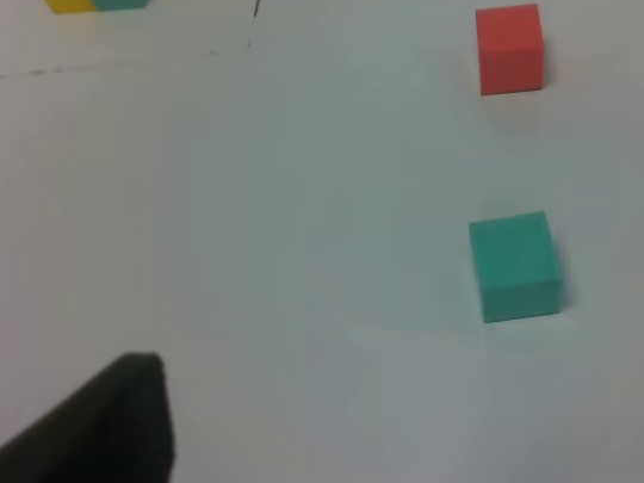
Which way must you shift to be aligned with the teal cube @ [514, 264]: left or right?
Should be right.
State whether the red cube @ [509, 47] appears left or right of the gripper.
Right, judging by the image.
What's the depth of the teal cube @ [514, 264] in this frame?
Close to 36.6 cm.
